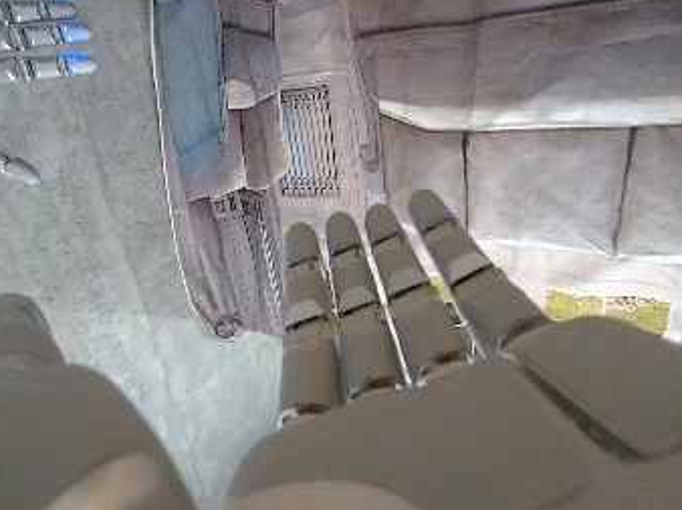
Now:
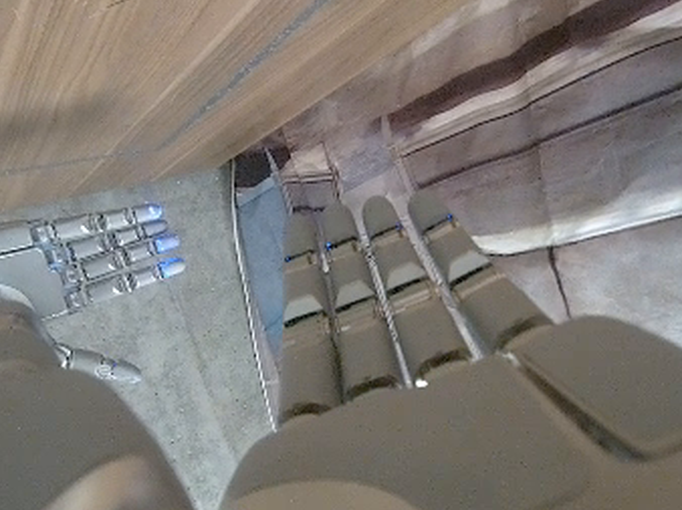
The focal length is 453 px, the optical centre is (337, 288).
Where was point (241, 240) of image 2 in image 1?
[157, 46]
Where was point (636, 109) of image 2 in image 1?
[576, 10]
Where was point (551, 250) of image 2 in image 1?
[466, 135]
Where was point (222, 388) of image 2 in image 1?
[126, 206]
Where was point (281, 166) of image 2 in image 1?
out of view
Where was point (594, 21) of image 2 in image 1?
out of view
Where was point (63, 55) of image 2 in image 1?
out of view
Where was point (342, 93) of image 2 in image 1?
out of view
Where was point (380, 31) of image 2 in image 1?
out of view
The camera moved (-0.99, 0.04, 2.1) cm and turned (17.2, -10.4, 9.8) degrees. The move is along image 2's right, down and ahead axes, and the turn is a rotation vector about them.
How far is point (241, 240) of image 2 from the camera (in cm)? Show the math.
In image 1: (157, 46)
Lens distortion: small, but non-square pixels can throw off triangulation
Estimated depth ≈ 103.5 cm
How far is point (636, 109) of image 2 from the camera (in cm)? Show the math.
In image 1: (576, 10)
Lens distortion: small, but non-square pixels can throw off triangulation
Estimated depth ≈ 48.7 cm
